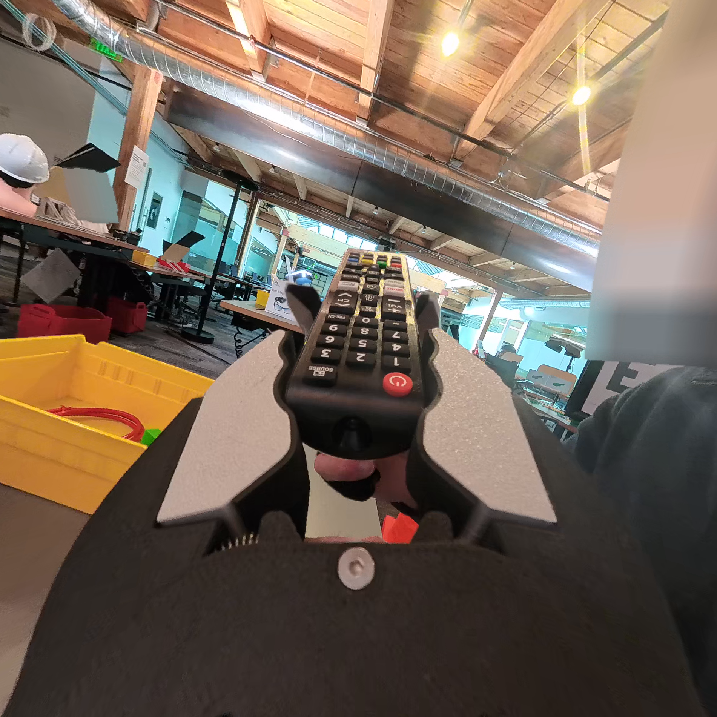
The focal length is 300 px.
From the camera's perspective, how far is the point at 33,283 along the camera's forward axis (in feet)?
8.800

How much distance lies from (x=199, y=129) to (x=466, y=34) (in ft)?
10.499

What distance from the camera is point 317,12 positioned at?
282.9 cm

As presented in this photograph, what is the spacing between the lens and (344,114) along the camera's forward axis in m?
3.703

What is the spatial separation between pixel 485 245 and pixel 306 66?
2943mm

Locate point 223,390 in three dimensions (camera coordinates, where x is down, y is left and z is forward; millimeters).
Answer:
(9, 41, 92)

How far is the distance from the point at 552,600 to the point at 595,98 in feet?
13.530

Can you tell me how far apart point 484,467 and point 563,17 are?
321.5 cm

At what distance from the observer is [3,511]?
28.7cm

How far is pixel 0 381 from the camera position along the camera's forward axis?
39.2 cm

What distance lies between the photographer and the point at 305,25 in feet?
9.807

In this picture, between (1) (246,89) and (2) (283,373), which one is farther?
(1) (246,89)

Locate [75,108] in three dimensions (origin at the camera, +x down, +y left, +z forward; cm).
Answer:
(-391.3, 441.0, 472.0)

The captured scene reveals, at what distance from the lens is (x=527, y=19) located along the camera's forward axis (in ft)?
7.542

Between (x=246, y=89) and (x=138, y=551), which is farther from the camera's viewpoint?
(x=246, y=89)

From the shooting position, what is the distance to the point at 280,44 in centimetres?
331.6

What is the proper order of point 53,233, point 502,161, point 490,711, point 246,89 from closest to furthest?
1. point 490,711
2. point 53,233
3. point 246,89
4. point 502,161
